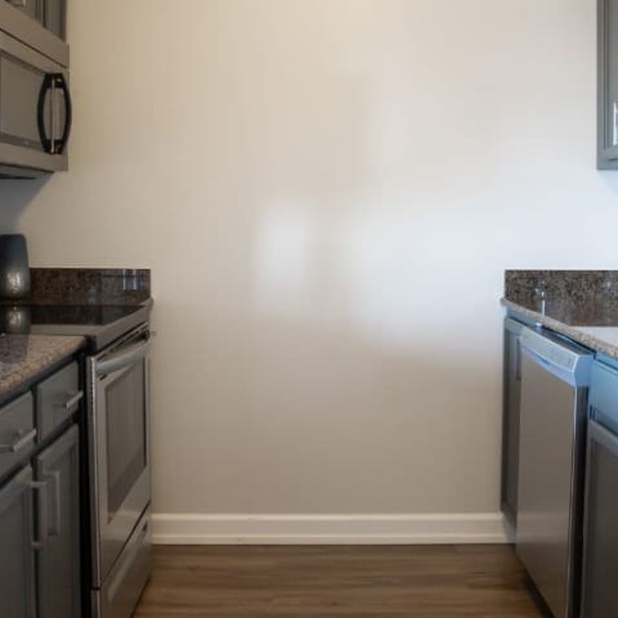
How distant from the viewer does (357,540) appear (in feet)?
10.6

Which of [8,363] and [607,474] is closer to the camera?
[8,363]

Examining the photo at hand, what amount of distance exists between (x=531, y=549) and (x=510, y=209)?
121cm

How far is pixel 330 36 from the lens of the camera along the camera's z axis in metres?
3.08

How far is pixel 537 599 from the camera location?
2777 millimetres

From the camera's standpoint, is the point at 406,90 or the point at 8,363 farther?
the point at 406,90

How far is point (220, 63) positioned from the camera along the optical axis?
308 centimetres

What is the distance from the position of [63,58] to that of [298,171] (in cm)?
91

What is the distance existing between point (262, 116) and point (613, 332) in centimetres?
149

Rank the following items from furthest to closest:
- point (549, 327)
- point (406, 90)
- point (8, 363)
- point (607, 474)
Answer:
point (406, 90) → point (549, 327) → point (607, 474) → point (8, 363)

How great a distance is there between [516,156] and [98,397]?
1.79 metres

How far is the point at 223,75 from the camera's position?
308 centimetres

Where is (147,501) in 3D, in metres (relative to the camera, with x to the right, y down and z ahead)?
(-0.54, 0.65, 2.89)

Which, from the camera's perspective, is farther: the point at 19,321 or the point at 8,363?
the point at 19,321

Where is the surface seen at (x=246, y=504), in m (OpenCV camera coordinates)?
(-0.24, 0.73, 3.25)

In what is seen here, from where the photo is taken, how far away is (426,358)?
10.5 feet

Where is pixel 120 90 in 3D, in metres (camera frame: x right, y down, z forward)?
(-0.70, -0.81, 3.09)

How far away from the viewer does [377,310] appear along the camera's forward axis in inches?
125

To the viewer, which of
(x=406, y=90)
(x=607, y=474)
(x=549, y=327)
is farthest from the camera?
(x=406, y=90)

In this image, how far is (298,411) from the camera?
322cm

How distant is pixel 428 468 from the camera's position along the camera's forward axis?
10.6 ft

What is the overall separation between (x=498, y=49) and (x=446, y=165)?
18.4 inches

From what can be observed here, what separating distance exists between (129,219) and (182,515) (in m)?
1.13
